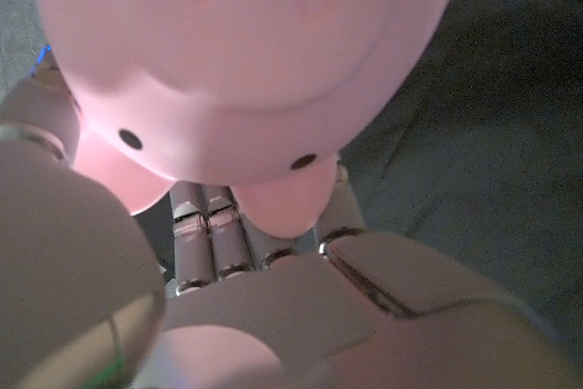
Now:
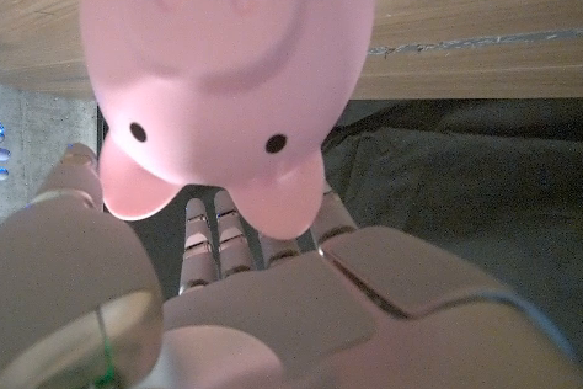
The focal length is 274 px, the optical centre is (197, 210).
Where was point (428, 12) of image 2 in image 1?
out of view
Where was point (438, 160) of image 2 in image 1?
[475, 29]
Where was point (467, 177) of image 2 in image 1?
[503, 50]
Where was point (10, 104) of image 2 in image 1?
out of view
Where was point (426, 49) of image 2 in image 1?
out of view
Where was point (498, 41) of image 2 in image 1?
out of view
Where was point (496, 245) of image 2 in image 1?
[509, 130]
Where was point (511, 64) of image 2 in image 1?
out of view
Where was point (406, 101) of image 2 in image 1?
out of view
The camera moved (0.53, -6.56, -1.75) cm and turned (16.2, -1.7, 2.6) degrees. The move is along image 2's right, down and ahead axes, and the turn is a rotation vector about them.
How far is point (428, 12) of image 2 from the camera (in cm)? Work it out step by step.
Match in image 1: out of view, so can't triangulate
Depth ≈ 19.6 cm
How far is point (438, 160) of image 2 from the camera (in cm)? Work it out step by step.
Match in image 1: (475, 29)
Lens distortion: small, but non-square pixels can throw off triangulation
Depth ≈ 46.1 cm
